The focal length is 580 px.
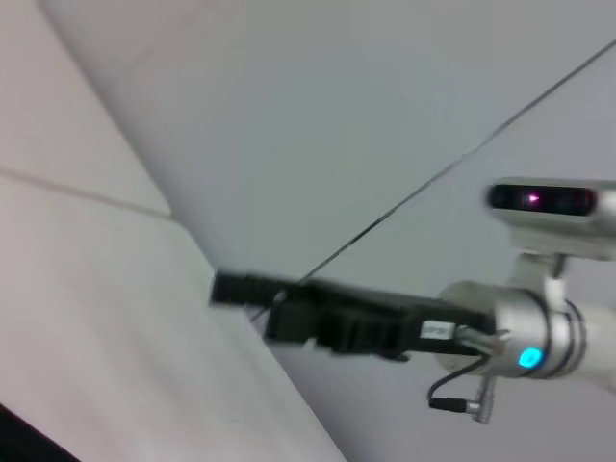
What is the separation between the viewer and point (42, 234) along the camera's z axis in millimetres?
458

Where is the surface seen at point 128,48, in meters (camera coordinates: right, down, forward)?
(-0.239, -0.257, 0.815)

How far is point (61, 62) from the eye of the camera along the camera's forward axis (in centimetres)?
80.0

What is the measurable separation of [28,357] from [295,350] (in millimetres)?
445

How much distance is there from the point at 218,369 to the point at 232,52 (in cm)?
43.1

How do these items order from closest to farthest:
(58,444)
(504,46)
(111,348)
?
(58,444) → (111,348) → (504,46)

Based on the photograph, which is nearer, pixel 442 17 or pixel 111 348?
pixel 111 348

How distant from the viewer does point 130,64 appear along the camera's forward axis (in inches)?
32.09

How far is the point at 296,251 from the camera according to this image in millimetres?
762

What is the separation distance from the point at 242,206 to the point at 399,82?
25.7 centimetres

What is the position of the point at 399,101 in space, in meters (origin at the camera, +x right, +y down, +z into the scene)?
(0.123, -0.166, 0.734)

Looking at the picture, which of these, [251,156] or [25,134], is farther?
[251,156]

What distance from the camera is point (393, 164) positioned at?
2.413ft

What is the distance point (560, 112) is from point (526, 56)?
7.8 cm

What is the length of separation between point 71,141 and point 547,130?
1.779 feet

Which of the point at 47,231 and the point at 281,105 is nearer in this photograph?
the point at 47,231

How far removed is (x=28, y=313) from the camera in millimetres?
378

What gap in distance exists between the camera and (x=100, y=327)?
1.442 feet

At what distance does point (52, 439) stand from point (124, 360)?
0.382 ft

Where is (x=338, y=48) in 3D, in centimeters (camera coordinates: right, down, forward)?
(4.7, -23.8, 75.2)

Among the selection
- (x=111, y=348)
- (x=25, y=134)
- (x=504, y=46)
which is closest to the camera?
(x=111, y=348)

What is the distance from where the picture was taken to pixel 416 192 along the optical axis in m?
0.728

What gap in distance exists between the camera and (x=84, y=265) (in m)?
0.482
